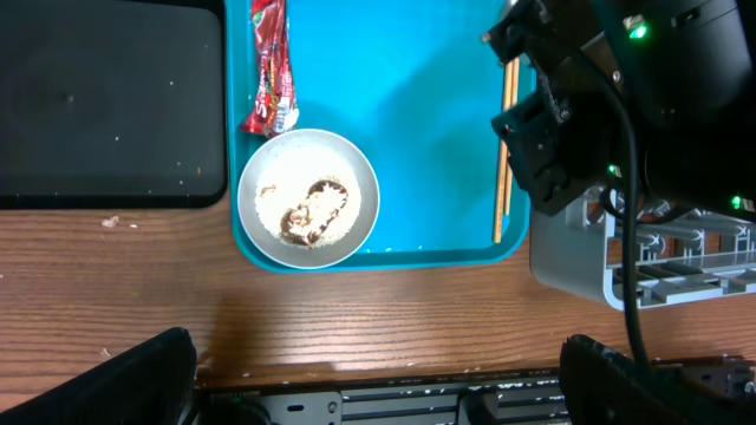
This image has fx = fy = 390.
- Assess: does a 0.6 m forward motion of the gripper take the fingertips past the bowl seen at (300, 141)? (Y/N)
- Y
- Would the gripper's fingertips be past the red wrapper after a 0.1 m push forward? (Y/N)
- N
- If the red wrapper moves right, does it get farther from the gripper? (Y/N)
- N
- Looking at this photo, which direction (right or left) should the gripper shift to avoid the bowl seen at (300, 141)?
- right
